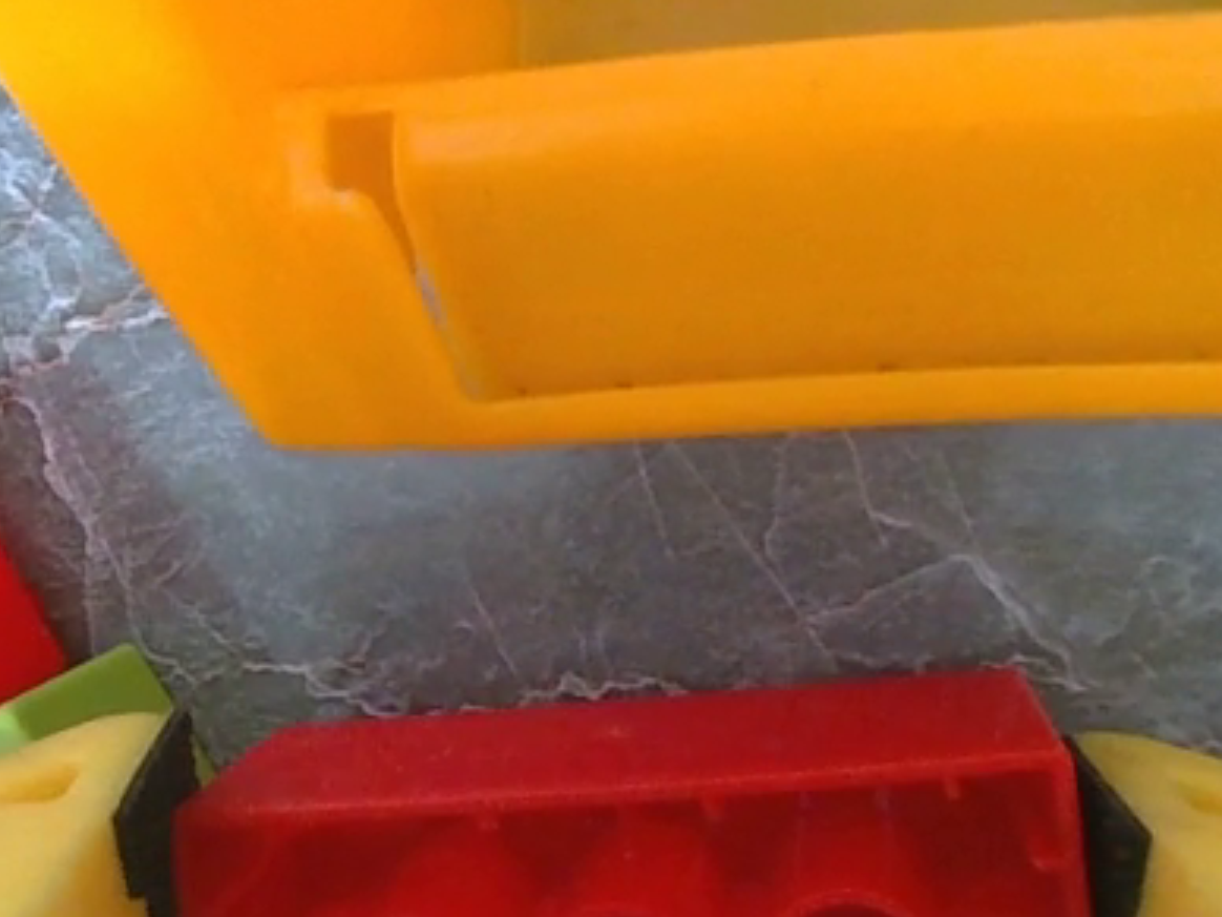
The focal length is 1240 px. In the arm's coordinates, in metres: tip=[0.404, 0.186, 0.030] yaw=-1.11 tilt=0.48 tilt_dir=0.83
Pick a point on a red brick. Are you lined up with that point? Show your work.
Red brick: at (625, 827)
Going straight down, the gripper lands at: (641, 790)
Error right in the image ≈ 0.001 m
Error up in the image ≈ 0.002 m
Image right, in the arm's axes = (cos(yaw), sin(yaw)) = (cos(-1.11), sin(-1.11)) = (0.445, -0.896)
Image up, in the arm's axes = (-sin(yaw), cos(yaw)) = (0.896, 0.445)
Move = error right × image right + error up × image up = 0.001 × (0.445, -0.896) + 0.002 × (0.896, 0.445) = (0.002, 0.000) m
New position = tip + move = (0.404, 0.186) + (0.002, 0.000) = (0.406, 0.186) m
Length of the move = √(0.002² + 0.000²) = 0.002 m
Lined up (within 0.02 m)? 0.002 < 0.02, so yes
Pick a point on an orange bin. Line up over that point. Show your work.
Orange bin: at (877, 212)
Going straight down, the gripper lands at: (641, 790)
Error right in the image ≈ 0.017 m
Error up in the image ≈ 0.042 m
Image right, in the arm's axes = (cos(yaw), sin(yaw)) = (cos(-1.11), sin(-1.11)) = (0.445, -0.896)
Image up, in the arm's axes = (-sin(yaw), cos(yaw)) = (0.896, 0.445)
Move = error right × image right + error up × image up = 0.017 × (0.445, -0.896) + 0.042 × (0.896, 0.445) = (0.045, 0.003) m
New position = tip + move = (0.404, 0.186) + (0.045, 0.003) = (0.449, 0.189) m
Length of the move = √(0.045² + 0.003²) = 0.045 m
Lined up before the move (within 0.02 m)? 0.045 ≥ 0.02, so no
